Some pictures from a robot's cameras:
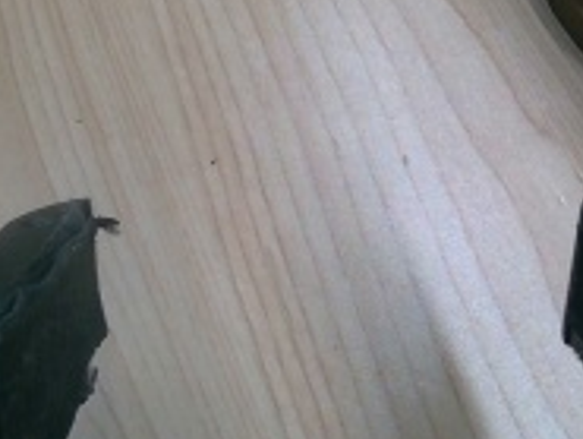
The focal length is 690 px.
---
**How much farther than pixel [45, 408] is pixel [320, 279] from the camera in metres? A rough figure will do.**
0.08

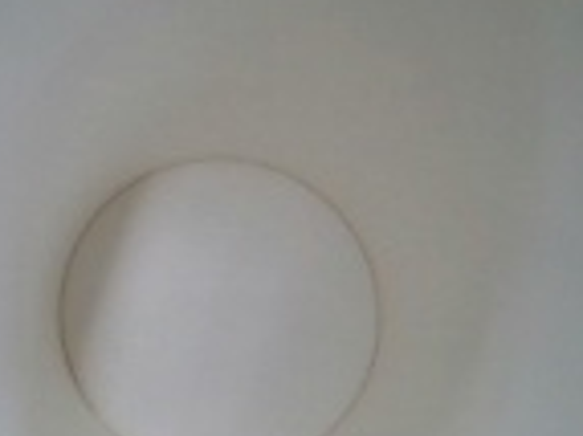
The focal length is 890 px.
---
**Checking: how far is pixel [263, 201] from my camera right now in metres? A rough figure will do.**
0.13

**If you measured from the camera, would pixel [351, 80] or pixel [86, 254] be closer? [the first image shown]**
pixel [86, 254]

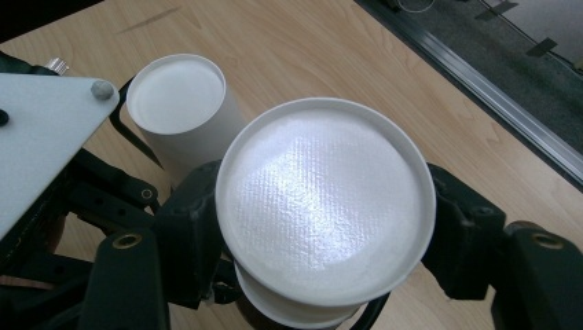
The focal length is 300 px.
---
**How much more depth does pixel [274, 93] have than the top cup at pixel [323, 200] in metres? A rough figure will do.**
0.27

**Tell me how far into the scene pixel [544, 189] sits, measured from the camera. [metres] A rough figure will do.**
0.29

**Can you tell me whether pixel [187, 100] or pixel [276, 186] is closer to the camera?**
pixel [276, 186]

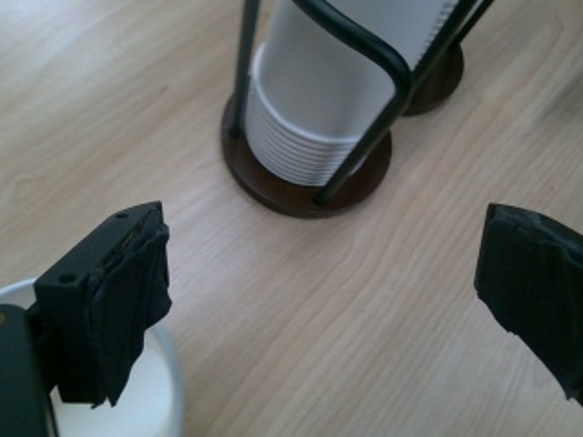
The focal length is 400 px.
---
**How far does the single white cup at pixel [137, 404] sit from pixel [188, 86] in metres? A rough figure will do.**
0.19

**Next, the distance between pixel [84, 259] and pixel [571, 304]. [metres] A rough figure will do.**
0.09

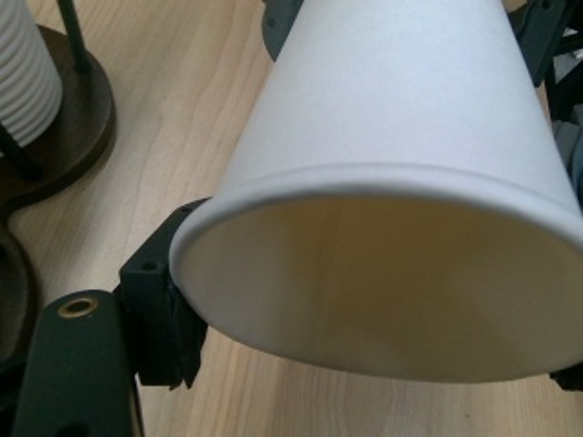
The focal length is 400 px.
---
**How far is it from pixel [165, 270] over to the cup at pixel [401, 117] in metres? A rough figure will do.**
0.05

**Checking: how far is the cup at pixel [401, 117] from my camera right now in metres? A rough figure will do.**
0.05

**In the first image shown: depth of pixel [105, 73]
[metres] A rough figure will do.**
0.18

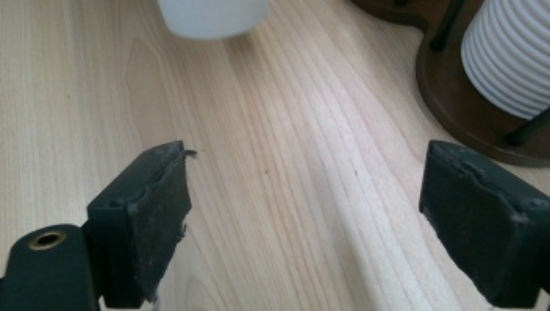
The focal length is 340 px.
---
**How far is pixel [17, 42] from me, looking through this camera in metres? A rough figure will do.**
0.24

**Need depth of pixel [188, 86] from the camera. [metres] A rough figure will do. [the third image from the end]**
0.25

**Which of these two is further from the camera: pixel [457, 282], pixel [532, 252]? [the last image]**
pixel [457, 282]

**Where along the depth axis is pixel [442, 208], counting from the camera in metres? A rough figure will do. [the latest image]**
0.09

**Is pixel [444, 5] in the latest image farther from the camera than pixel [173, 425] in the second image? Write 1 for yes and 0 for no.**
1

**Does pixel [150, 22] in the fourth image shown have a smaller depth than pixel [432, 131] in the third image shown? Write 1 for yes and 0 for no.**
1

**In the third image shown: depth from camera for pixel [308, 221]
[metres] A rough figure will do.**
0.08

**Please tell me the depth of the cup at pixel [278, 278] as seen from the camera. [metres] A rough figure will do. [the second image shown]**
0.13

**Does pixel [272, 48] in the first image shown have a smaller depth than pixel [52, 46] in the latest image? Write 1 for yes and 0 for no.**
1

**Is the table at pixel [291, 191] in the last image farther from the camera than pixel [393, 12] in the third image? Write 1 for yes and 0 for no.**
0

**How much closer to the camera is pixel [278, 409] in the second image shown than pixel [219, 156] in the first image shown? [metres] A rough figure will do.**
0.05

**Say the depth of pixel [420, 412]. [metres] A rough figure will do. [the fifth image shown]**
0.17

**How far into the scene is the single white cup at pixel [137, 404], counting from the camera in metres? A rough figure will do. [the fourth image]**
0.18

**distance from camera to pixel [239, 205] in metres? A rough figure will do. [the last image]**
0.18

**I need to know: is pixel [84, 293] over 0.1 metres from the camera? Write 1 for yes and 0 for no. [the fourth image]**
0

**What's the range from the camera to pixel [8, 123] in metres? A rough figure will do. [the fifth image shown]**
0.17

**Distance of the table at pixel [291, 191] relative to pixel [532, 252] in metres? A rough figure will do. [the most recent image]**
0.12

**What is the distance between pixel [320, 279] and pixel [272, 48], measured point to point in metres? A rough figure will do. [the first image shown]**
0.06

